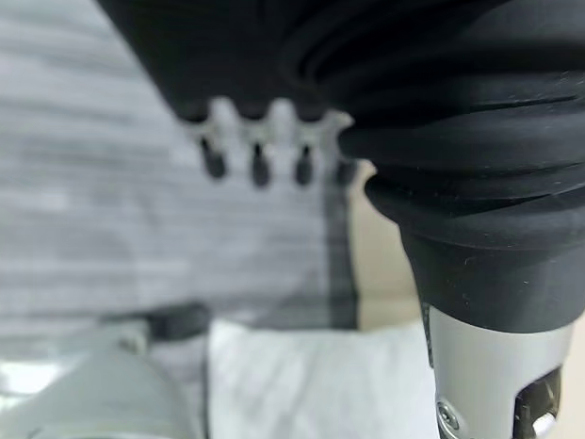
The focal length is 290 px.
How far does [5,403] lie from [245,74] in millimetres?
362

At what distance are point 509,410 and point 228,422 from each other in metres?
0.378

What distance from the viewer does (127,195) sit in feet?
1.801

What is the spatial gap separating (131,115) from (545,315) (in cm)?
69.1

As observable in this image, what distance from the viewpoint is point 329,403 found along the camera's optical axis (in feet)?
1.042

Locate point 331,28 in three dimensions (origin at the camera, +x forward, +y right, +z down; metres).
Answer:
(0.063, 0.008, -0.039)

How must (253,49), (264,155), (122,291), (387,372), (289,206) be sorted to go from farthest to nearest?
(289,206) → (122,291) → (387,372) → (264,155) → (253,49)

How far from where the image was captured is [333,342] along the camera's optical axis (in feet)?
1.231

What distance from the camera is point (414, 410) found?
0.276 meters

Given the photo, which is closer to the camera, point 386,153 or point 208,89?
point 386,153

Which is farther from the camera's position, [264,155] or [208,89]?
[264,155]

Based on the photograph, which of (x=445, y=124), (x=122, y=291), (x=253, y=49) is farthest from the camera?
(x=122, y=291)

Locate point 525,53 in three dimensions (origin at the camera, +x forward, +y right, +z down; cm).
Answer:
(4.8, 3.7, -2.6)

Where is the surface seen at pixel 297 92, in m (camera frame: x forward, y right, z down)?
(0.095, 0.002, -0.039)

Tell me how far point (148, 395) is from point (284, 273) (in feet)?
1.269

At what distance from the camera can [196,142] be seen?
0.448 ft

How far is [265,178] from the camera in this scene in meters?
0.192

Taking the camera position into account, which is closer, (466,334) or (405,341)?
(466,334)

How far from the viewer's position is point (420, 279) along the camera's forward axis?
85 millimetres

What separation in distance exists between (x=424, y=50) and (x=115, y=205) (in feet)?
1.943

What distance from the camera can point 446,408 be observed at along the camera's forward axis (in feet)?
0.308

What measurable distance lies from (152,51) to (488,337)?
11.3 cm

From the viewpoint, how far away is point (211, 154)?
5.72 inches
